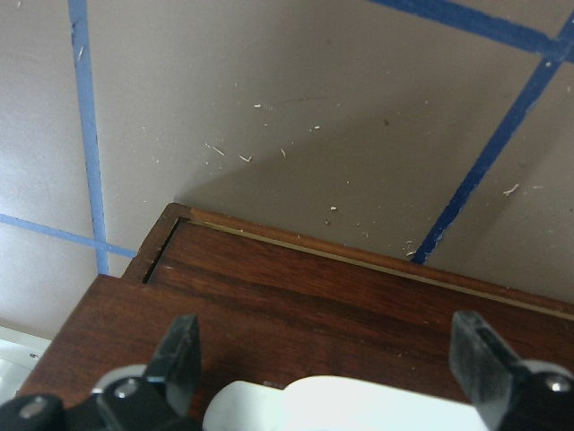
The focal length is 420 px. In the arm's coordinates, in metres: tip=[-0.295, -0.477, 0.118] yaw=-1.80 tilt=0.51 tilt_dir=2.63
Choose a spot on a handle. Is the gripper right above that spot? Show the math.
Handle: at (341, 404)
Where the gripper would land: (346, 149)
Error right in the image ≈ 0.010 m
Error up in the image ≈ -0.058 m
Image right, in the arm's axes = (cos(yaw), sin(yaw)) = (cos(-1.80), sin(-1.80)) = (-0.227, -0.974)
Image up, in the arm's axes = (-sin(yaw), cos(yaw)) = (0.974, -0.227)
Move = error right · image right + error up · image up = 0.010 · (-0.227, -0.974) + (-0.058) · (0.974, -0.227) = (-0.059, 0.003) m
New position = tip + move = (-0.295, -0.477) + (-0.059, 0.003) = (-0.354, -0.474) m
Distance to move = √((-0.059)² + 0.003²) = 0.059 m
Lined up (within 0.02 m)? 0.059 ≥ 0.02, so no
